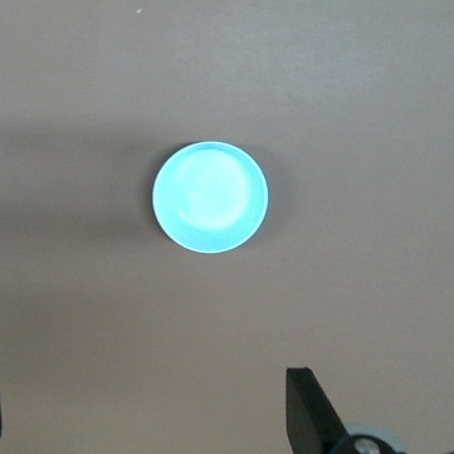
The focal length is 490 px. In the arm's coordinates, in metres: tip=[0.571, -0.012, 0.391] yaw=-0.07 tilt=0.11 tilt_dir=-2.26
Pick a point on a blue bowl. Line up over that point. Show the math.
Blue bowl: at (210, 189)
Where the gripper would land: (184, 182)
Gap right in the image ≈ 0.029 m
Gap up in the image ≈ -0.008 m
Image right, in the arm's axes = (cos(yaw), sin(yaw)) = (cos(-0.07), sin(-0.07)) = (0.998, -0.070)
Image up, in the arm's axes = (-sin(yaw), cos(yaw)) = (0.070, 0.998)
Move = gap right × image right + gap up × image up = 0.029 × (0.998, -0.070) + (-0.008) × (0.070, 0.998) = (0.028, -0.010) m
Goal = tip + move = (0.571, -0.012) + (0.028, -0.010) = (0.599, -0.022) m
Length of the move = √(0.028² + (-0.010)²) = 0.030 m
Lined up to begin with (within 0.02 m)? 0.030 ≥ 0.02, so no
